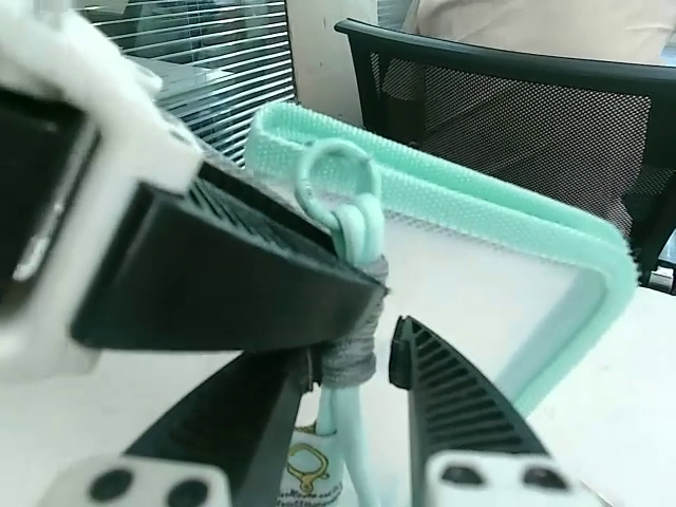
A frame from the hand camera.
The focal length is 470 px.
[INFO] the surface at (440, 17) depth estimate: 63.0 centimeters.
[INFO] the surface at (612, 42) observed depth: 55.5 centimeters.
[INFO] the surface at (245, 488) depth: 7.9 centimeters.
